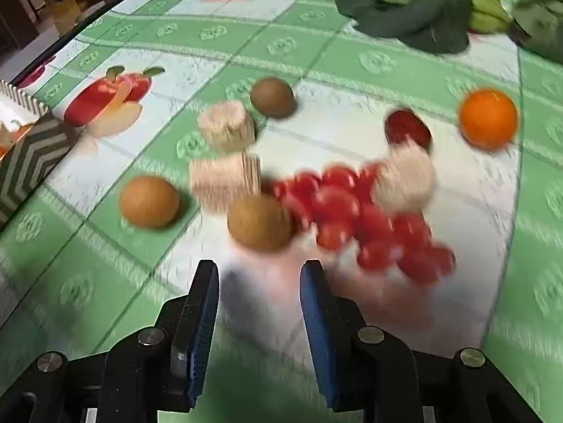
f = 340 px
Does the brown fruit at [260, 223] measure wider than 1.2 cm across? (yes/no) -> Yes.
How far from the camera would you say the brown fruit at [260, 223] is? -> 12.6 cm.
